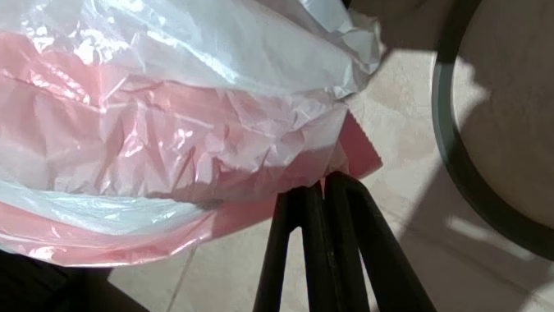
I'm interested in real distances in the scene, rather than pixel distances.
How far does pixel (x=433, y=104) sit from pixel (x=510, y=273)? A rough figure will do.
15 cm
Tell me the distance between the camera and pixel (x=433, y=104). A rough figure will do.
38 cm
Give me the range from the camera to pixel (x=439, y=110). A rough figure will do.
38 cm
So how far is pixel (x=435, y=282) from pixel (x=221, y=272)? A rough figure will do.
21 cm
distance from camera to pixel (x=221, y=272)? A rough figure will do.
52 cm
I'd like the distance from the camera to pixel (x=435, y=282). A rough figure will do.
44 cm
Distance from camera to pixel (x=510, y=273): does it exceed 88 cm? (yes/no)
no
Compute the depth of pixel (x=509, y=235) in camera coordinates. A rough figure will do.
39 cm
